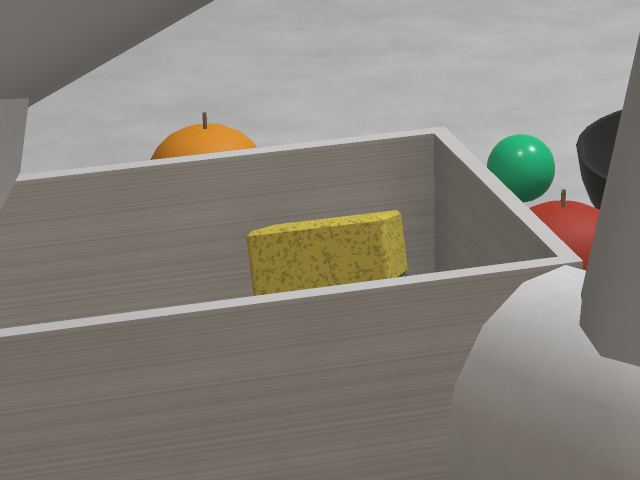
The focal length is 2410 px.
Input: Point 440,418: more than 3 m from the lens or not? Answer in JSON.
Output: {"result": false}
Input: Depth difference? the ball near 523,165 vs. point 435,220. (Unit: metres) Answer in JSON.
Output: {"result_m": 0.20}
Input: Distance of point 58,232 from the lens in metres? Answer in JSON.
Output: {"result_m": 1.24}
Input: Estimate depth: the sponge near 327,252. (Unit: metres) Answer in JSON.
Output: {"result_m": 1.13}
